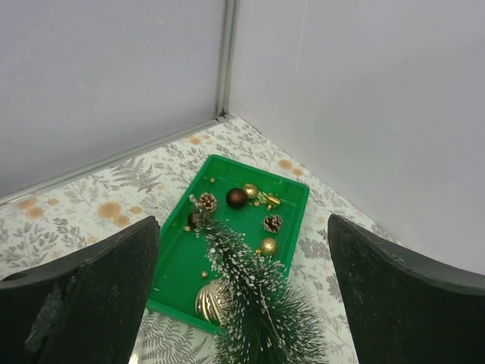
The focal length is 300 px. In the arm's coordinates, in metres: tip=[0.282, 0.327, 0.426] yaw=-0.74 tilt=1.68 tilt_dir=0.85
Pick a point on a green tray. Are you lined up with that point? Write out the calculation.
Green tray: at (177, 283)
Going straight down, the gripper lands at: (235, 260)
Error right in the image ≈ -0.071 m
Error up in the image ≈ 0.173 m (measured parallel to the ground, though from here the point appears below the landing spot)
Image right, in the arm's axes = (cos(yaw), sin(yaw)) = (cos(-0.74), sin(-0.74)) = (0.738, -0.674)
Image up, in the arm's axes = (-sin(yaw), cos(yaw)) = (0.674, 0.738)
Move = error right × image right + error up × image up = -0.071 × (0.738, -0.674) + 0.173 × (0.674, 0.738) = (0.064, 0.176) m
New position = tip + move = (0.282, 0.327) + (0.064, 0.176) = (0.346, 0.503) m
Length of the move = √(0.064² + 0.176²) = 0.187 m
Lined up (within 0.02 m)? 0.187 ≥ 0.02, so no
